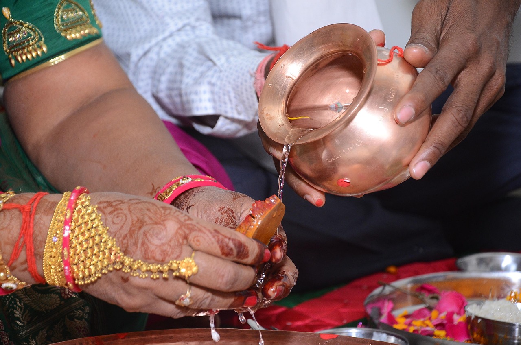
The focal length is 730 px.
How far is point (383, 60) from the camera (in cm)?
55.8
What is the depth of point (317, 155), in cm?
56.4
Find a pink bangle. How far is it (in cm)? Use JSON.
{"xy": [68, 239], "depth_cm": 51.6}
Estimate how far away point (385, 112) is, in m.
0.541
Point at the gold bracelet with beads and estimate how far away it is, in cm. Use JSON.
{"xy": [107, 252], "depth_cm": 50.3}
